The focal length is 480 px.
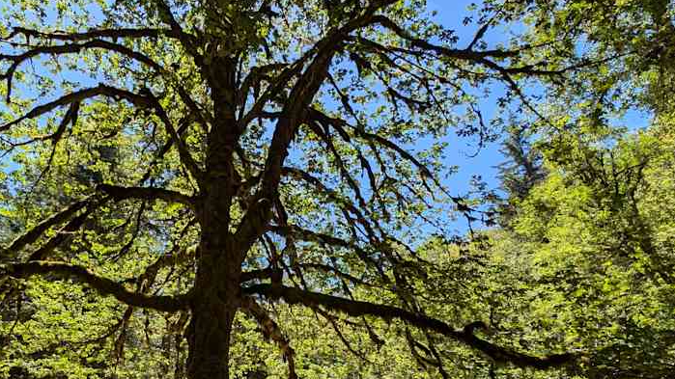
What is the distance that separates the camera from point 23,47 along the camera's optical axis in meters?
7.37

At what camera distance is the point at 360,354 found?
33.2 ft

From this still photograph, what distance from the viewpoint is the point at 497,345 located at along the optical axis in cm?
828

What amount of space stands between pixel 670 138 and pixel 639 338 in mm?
8993

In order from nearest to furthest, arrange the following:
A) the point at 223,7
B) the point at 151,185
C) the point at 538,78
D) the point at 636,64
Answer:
the point at 223,7 < the point at 636,64 < the point at 538,78 < the point at 151,185

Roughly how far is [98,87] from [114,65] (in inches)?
65.1

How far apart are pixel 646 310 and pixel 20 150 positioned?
35.9 feet

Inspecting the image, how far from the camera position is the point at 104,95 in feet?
28.9

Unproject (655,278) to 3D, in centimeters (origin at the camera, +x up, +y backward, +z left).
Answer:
(-169, -992, -540)

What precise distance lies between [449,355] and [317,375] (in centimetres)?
518

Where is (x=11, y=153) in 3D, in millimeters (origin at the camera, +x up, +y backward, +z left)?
(715, -7934, 6058)

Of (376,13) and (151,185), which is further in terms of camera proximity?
(151,185)

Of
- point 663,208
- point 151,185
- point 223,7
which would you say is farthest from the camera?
point 663,208

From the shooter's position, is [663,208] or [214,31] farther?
[663,208]

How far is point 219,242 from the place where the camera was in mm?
7628

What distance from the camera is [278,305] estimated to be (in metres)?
12.6

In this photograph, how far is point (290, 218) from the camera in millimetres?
11335

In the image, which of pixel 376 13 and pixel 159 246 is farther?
pixel 159 246

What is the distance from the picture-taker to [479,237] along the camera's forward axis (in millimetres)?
9627

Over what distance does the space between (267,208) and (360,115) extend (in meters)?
4.09

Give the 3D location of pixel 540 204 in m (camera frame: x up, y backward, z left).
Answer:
(-0.43, -11.44, -4.05)

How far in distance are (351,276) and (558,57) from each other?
474 cm

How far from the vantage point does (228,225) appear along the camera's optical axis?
7.82m
